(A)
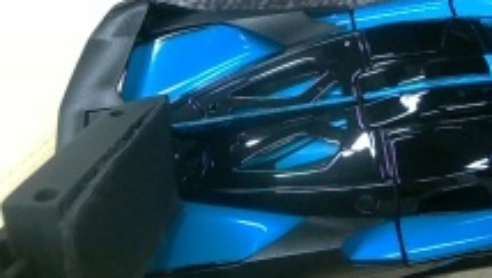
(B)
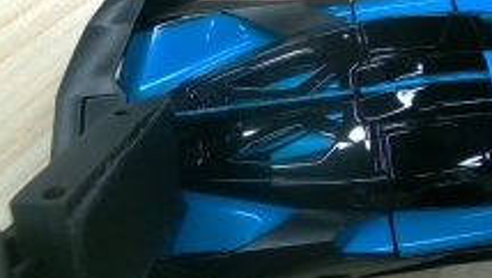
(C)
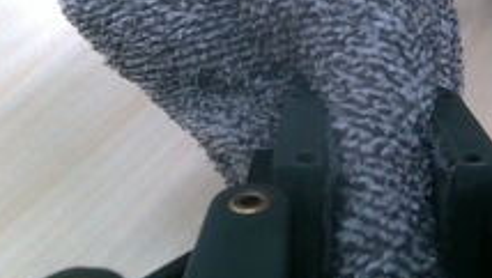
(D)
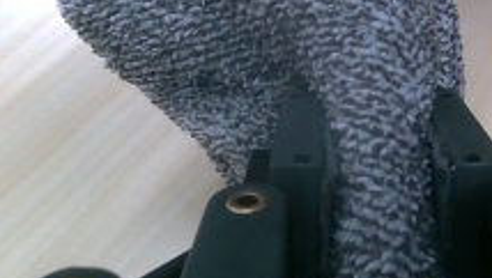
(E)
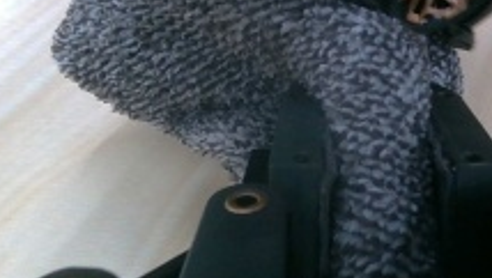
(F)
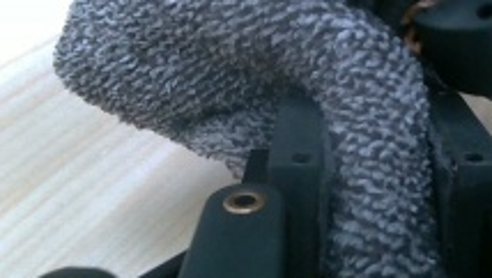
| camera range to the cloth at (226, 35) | 3.8 inches |
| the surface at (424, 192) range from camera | 3.1 inches |
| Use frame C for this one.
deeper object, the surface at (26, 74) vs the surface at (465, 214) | The surface at (26, 74) |
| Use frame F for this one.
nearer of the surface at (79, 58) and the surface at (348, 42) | The surface at (348, 42) |
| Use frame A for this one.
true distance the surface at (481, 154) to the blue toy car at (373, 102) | 0.9 inches |
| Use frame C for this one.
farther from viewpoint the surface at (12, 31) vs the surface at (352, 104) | The surface at (12, 31) |
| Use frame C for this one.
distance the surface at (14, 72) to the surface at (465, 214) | 8.2 inches |
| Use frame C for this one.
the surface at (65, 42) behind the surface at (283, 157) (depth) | 6.3 inches |
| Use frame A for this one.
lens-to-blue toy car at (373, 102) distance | 3.6 inches |
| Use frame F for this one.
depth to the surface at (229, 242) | 2.6 inches |
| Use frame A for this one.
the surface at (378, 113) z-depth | 3.6 inches |
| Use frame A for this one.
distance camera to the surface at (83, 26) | 6.2 inches |
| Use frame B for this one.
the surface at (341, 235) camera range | 3.4 inches |
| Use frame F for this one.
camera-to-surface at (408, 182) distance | 3.1 inches |
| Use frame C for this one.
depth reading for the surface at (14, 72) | 9.0 inches |
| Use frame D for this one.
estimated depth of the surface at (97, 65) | 8.7 inches |
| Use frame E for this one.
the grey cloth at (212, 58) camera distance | 4.0 inches |
